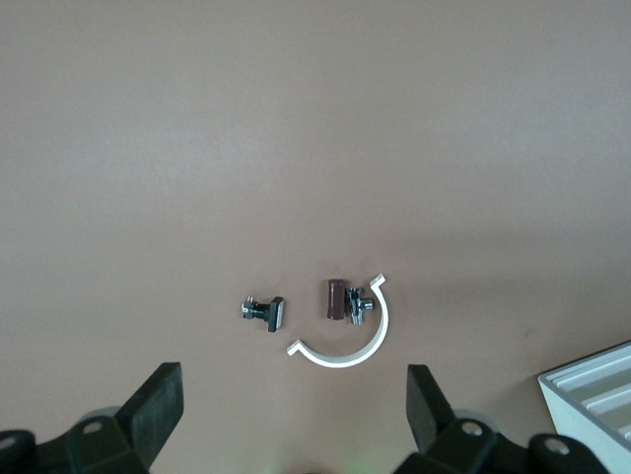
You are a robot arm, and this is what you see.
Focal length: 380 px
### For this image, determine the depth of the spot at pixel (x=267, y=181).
60.1 centimeters

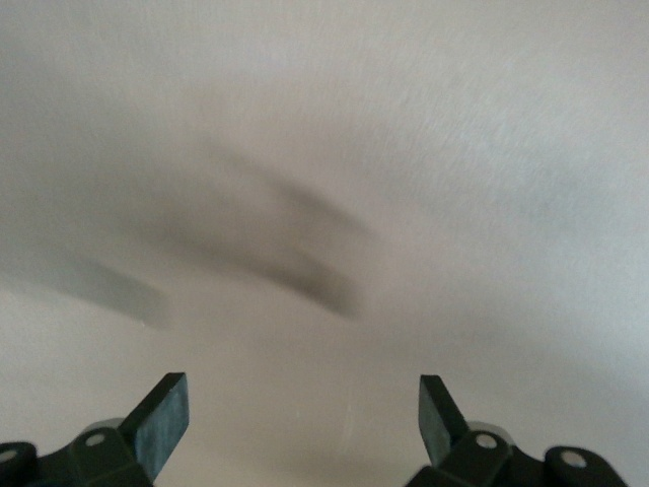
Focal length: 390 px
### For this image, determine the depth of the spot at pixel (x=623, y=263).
18.4 centimeters

